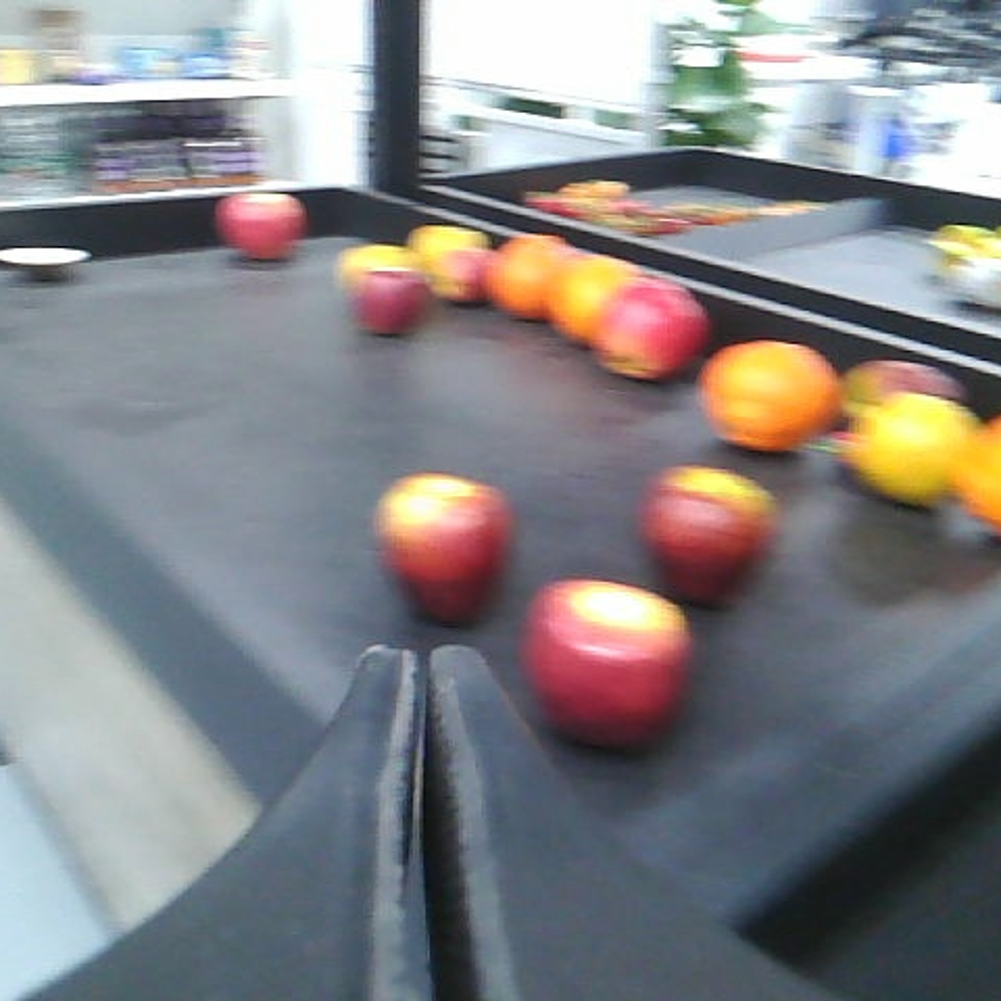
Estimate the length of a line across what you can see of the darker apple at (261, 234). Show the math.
Physical size ≈ 8.6 cm
Edge pixels: (261, 192), (261, 259)
Apparent size = 259 - 192 = 67 px
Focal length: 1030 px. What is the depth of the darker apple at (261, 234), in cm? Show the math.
Depth = focal length × physical size / apparent size = 1030 × 8.6 / 67 = 132.2 cm
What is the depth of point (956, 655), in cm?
48.6
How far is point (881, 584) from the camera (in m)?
0.674
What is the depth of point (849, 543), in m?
0.726
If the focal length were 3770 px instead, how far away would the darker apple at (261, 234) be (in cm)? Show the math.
Depth = focal length × physical size / apparent size = 3770 × 8.6 / 67 = 483.9 cm
